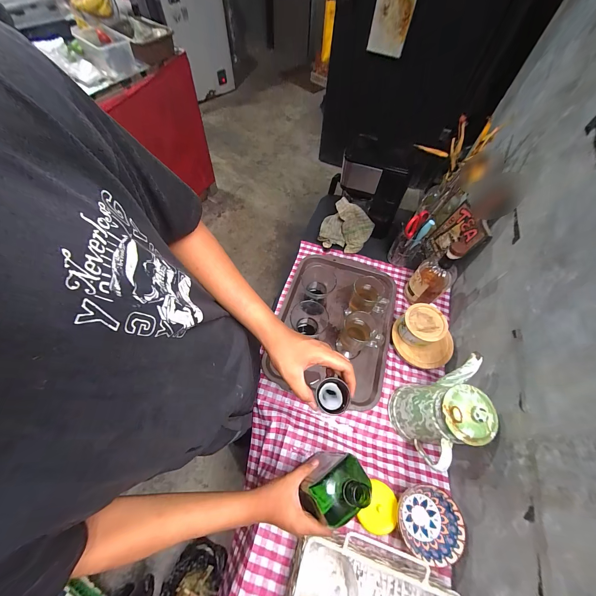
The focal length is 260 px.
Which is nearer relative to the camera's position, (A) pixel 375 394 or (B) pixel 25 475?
(B) pixel 25 475

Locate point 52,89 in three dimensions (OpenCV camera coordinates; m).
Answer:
(-0.131, -0.111, 0.139)

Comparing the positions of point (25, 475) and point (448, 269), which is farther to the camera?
point (448, 269)

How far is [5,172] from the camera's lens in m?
0.13

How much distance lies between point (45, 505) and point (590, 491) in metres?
0.54

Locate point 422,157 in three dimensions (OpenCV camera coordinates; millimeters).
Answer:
(375, -424, 786)

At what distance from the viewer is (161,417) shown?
25.1 cm

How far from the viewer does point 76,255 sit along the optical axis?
156 millimetres

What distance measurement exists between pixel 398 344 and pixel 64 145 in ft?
2.28

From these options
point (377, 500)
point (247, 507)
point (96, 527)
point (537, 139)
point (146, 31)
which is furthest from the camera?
point (146, 31)

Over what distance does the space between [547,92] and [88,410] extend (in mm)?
1068

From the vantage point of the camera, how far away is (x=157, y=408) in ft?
0.80

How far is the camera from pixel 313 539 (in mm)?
425

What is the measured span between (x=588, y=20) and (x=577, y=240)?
1.859ft

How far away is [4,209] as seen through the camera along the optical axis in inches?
5.12

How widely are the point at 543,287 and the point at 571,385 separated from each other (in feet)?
0.59

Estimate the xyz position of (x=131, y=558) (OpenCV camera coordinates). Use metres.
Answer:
(-0.220, 0.345, 0.344)

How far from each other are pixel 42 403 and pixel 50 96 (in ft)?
0.57

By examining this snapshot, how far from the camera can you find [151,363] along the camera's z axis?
8.97 inches

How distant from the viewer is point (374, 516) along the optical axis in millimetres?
477

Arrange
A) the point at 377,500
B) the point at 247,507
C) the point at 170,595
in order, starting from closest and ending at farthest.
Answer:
the point at 247,507
the point at 377,500
the point at 170,595

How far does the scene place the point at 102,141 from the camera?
174mm

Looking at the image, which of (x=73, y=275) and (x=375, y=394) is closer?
(x=73, y=275)
